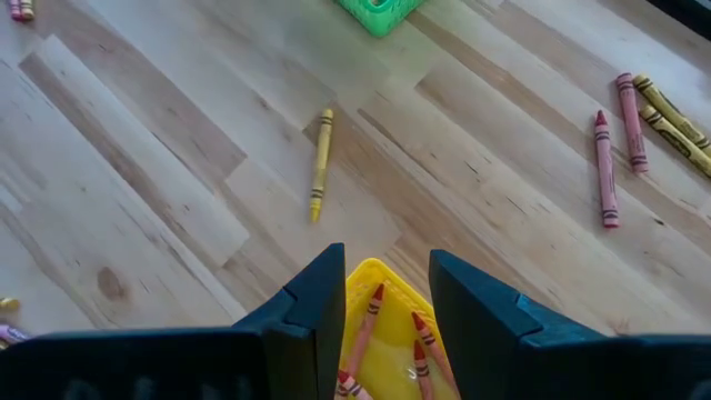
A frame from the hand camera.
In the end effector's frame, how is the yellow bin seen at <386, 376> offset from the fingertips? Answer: right by 6 mm, down by 155 mm, forward by 103 mm
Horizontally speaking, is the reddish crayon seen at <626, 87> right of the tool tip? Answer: yep
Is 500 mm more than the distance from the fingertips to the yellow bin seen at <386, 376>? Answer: yep
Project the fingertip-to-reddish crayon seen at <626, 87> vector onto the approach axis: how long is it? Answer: 198 mm
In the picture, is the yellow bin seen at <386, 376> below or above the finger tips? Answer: below
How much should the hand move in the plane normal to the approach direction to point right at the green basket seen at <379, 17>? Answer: right by 1 mm, up by 89 mm
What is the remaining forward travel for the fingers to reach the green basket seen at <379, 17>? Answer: 199 mm
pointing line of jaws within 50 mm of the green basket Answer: nope
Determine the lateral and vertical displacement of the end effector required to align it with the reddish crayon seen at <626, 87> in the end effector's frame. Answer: right by 195 mm, up by 40 mm
